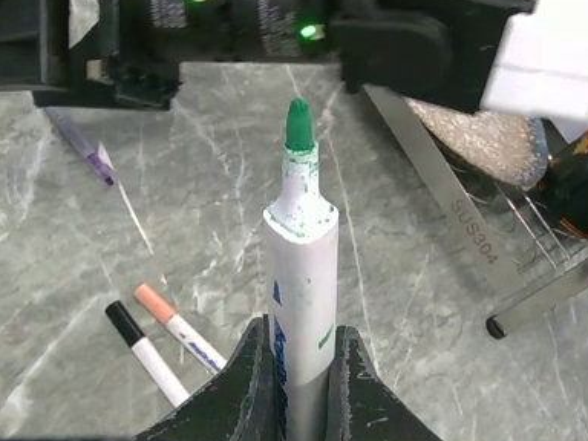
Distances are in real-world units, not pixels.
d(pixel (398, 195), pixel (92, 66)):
344 mm
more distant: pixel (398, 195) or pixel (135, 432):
pixel (398, 195)
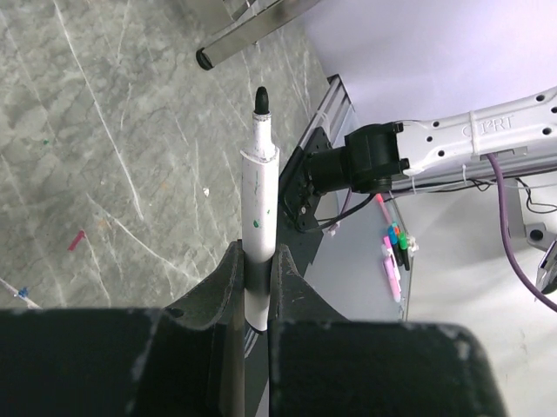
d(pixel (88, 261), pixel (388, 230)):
704 mm
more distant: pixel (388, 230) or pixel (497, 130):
pixel (388, 230)
